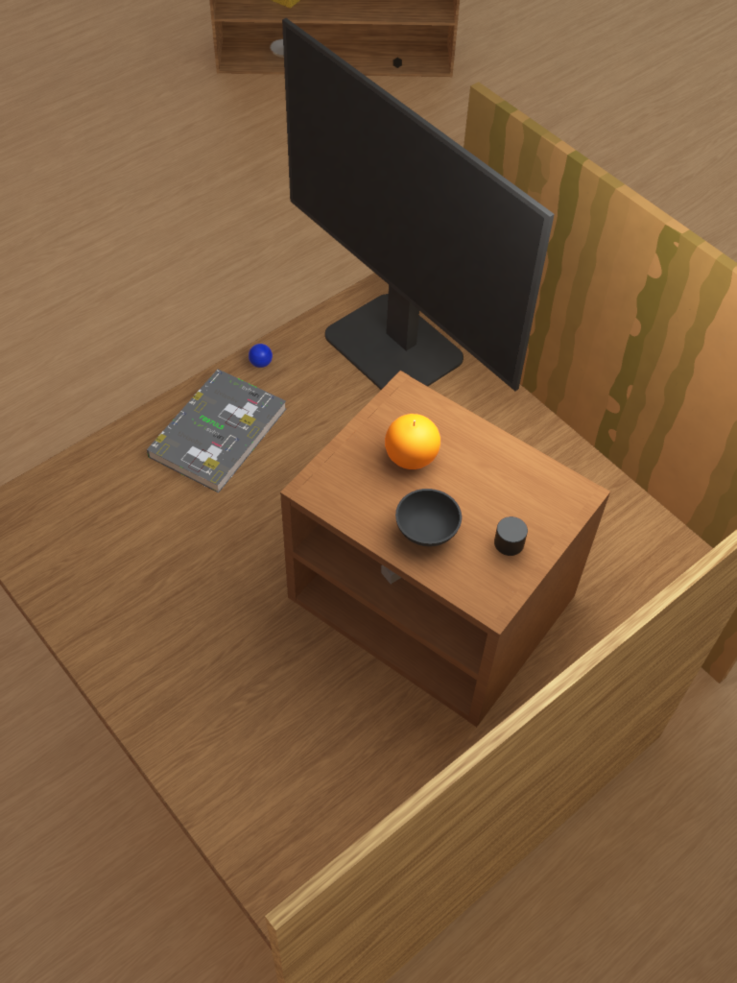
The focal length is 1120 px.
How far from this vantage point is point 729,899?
2110 millimetres

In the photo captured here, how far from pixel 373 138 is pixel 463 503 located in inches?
24.17

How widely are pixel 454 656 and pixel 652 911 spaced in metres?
0.907

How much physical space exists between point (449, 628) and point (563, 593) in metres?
0.206

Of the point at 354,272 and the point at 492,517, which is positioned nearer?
the point at 492,517

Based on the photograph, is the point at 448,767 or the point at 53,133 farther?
the point at 53,133

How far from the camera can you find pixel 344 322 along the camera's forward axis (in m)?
2.058

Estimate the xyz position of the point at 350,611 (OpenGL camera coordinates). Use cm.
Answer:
(-2.7, -18.3, -170.3)

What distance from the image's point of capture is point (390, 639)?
66.01 inches

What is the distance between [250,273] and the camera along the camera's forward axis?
3044mm

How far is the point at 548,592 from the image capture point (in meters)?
1.524

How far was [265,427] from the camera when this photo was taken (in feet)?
6.248

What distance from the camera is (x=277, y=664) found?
166.6 centimetres

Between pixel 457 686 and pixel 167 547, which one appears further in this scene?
pixel 167 547

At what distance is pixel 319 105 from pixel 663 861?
4.979 ft

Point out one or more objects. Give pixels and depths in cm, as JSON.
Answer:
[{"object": "ball", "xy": [260, 355], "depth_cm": 196.9}, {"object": "cylinder", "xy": [511, 536], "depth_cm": 143.0}]

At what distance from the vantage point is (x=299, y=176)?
1.964 meters

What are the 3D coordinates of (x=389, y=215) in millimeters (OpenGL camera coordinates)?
(33, 444, -1806)
